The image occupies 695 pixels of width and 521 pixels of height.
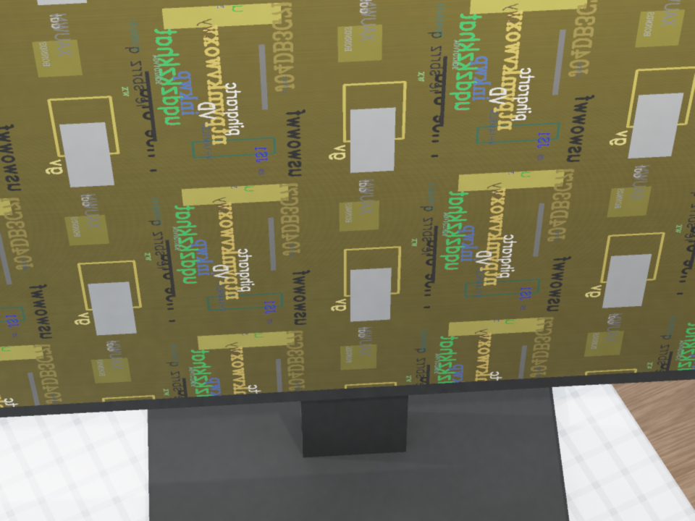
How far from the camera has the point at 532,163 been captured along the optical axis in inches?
38.37

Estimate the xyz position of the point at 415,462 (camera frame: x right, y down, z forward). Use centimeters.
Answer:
(3.6, 10.7, 119.9)

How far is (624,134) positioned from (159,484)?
360 millimetres

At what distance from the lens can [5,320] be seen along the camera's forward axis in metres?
1.05

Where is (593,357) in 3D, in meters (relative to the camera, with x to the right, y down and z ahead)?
(0.121, 0.048, 1.113)

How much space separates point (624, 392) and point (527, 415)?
0.74 m

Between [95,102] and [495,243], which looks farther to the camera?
[495,243]

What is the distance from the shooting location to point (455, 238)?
101.9cm

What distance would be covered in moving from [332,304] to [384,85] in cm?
16.6

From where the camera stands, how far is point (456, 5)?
883mm

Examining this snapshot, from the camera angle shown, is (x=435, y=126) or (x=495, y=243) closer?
(x=435, y=126)

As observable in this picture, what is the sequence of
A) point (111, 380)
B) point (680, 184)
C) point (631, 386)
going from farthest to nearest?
point (631, 386)
point (111, 380)
point (680, 184)

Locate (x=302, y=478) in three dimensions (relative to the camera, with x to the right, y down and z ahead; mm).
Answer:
(-24, 116, 1194)

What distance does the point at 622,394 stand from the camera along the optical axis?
1942 mm

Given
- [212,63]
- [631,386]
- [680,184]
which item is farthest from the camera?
[631,386]

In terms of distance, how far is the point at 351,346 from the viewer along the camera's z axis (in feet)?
3.58

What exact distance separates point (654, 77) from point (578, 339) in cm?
20.4

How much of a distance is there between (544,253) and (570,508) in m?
0.21

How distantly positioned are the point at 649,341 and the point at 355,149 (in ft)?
0.73

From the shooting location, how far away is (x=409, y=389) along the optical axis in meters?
1.13

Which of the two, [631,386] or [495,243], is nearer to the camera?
[495,243]

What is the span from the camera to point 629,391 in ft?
6.38

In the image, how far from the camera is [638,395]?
1.94 metres
